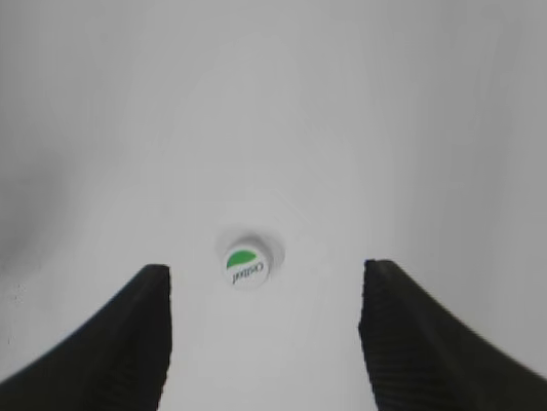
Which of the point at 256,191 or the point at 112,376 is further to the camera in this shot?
the point at 256,191

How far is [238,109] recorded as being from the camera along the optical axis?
1.025 ft

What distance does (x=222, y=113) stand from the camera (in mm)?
314

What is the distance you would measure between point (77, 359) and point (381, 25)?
26.6cm

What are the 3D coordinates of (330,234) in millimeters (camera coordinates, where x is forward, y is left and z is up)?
(316, -36, -18)

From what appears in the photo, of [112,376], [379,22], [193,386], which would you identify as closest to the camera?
[112,376]

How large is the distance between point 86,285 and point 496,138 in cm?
27.9

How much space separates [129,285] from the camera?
105 millimetres

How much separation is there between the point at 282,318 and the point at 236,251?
0.057 meters

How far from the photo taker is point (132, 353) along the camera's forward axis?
0.301ft

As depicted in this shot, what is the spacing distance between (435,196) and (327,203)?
6.4 centimetres

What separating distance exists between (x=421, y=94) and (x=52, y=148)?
9.41 inches

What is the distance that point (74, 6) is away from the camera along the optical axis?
1.045 ft

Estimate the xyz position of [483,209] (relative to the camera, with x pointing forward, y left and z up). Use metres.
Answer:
(0.298, -0.124, -0.002)

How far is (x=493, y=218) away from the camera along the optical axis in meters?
0.298

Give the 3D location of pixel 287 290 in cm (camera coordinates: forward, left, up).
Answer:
(32.6, -0.9, -5.5)

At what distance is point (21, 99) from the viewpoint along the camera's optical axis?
334 mm

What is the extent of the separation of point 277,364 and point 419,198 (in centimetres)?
14.1

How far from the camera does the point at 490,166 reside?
11.57 inches

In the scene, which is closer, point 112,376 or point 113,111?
point 112,376

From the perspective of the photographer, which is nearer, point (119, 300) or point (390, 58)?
point (119, 300)

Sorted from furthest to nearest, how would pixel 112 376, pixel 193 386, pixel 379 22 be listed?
1. pixel 193 386
2. pixel 379 22
3. pixel 112 376

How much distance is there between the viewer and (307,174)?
0.312 metres
